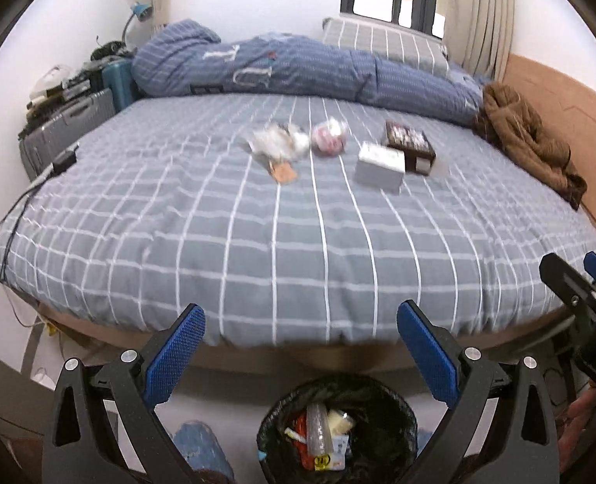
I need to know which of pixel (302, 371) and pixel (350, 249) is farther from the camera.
Pixel (302, 371)
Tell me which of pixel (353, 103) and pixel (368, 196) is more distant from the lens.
Pixel (353, 103)
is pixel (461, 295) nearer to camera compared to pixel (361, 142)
Yep
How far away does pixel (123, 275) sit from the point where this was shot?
20.5cm
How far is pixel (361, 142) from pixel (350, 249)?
31.4cm
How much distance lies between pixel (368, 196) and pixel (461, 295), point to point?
17.5cm
